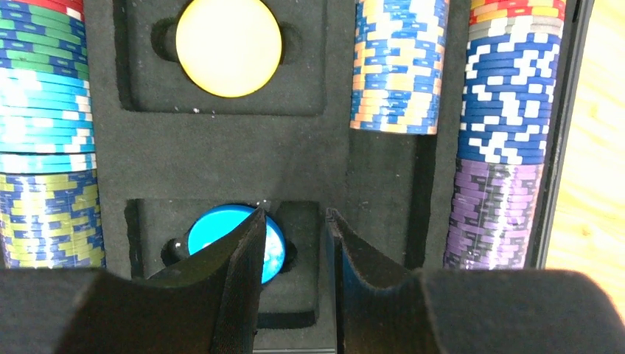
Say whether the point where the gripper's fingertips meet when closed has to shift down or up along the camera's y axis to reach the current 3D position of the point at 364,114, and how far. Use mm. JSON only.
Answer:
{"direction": "up", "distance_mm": 45}

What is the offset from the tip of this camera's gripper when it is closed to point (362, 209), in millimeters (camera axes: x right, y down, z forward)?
(35, 0, 26)

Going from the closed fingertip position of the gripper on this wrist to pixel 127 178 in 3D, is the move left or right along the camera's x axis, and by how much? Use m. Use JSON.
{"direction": "left", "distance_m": 0.077}

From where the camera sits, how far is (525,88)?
0.130 metres

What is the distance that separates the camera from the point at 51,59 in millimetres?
122

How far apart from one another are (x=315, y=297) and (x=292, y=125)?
0.093 m

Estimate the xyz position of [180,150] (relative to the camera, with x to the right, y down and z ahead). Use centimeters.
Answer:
(-5.8, -1.1, 14.2)

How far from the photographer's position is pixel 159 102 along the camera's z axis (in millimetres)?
149

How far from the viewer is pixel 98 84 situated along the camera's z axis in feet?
0.443

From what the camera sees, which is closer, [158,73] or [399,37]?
[399,37]

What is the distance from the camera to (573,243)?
22.2 cm

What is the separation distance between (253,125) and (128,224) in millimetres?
76

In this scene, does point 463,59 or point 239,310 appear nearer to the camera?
point 239,310

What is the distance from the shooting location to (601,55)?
0.199 metres

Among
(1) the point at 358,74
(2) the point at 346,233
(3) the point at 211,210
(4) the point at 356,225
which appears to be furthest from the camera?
(4) the point at 356,225

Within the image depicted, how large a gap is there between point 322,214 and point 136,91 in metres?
0.104

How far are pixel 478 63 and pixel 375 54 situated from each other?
48 mm

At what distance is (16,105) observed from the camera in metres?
0.119

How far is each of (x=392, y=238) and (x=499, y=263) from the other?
5.3 cm

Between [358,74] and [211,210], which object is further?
[211,210]

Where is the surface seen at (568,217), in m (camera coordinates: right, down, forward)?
(0.181, 0.029, 0.219)

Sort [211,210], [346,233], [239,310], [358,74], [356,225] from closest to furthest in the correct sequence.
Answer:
[239,310] → [346,233] → [358,74] → [211,210] → [356,225]

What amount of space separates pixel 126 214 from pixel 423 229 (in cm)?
14.5

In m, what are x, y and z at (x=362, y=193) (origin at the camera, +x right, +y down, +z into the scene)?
(0.029, 0.010, 0.174)

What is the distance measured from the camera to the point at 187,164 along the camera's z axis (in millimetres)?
144

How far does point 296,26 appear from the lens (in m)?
0.149

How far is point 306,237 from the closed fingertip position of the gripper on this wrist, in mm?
22
